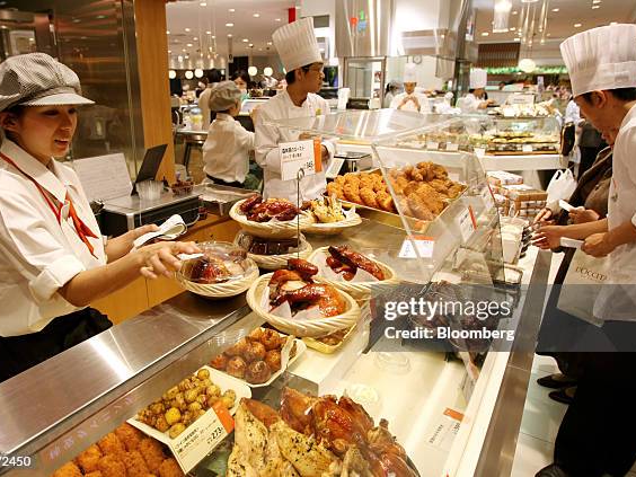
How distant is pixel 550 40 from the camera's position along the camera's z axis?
21342mm

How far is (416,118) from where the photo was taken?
2.31 meters

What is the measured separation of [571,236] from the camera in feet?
8.20

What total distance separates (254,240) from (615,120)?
1.90m

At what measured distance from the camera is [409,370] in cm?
155

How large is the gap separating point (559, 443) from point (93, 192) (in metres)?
3.44

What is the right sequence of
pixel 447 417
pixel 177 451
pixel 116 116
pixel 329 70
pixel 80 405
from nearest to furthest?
pixel 80 405
pixel 177 451
pixel 447 417
pixel 116 116
pixel 329 70

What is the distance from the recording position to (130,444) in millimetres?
1181

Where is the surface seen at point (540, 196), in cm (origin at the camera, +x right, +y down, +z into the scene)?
(171, -32, 343)

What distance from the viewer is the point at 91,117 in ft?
11.7

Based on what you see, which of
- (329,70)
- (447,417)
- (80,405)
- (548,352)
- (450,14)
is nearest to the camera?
(80,405)

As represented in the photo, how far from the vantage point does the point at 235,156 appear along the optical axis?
491 cm

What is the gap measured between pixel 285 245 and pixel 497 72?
2688 cm

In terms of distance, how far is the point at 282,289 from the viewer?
4.18ft

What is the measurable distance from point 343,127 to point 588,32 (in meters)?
1.44

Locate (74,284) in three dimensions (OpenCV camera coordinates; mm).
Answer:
(-713, 136, 1283)

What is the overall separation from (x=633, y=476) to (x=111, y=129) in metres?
4.35

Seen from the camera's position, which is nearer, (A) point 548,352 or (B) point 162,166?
(A) point 548,352

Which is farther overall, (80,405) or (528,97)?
(528,97)

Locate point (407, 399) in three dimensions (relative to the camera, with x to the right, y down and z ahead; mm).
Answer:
(291, 523, 1443)

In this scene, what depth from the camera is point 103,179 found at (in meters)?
3.30

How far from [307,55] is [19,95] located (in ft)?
7.22

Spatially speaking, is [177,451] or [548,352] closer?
[177,451]
